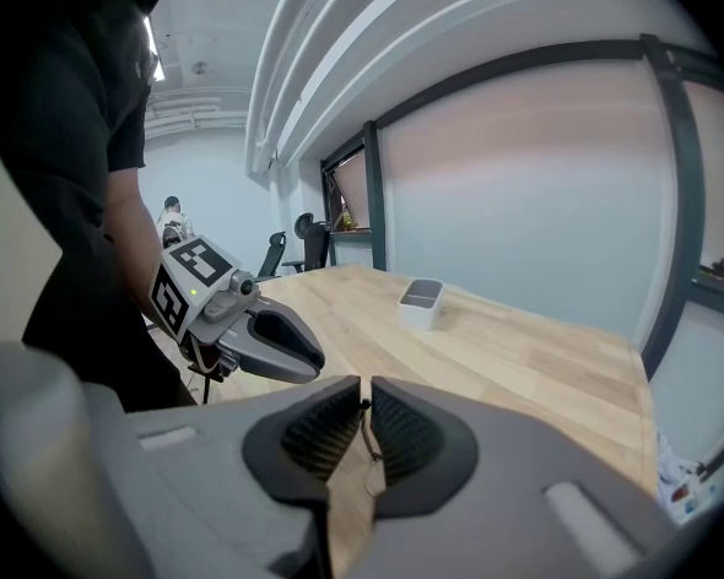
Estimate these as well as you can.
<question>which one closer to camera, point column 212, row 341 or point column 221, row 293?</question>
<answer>Point column 212, row 341.</answer>
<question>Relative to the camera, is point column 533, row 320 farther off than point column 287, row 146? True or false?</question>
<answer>False.</answer>
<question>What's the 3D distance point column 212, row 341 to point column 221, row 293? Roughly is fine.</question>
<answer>0.05 metres.</answer>
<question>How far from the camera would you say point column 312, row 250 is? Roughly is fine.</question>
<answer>1.31 metres.</answer>
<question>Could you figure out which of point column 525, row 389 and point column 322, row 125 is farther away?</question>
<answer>Point column 322, row 125.</answer>
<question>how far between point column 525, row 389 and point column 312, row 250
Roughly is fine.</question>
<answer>1.34 metres.</answer>
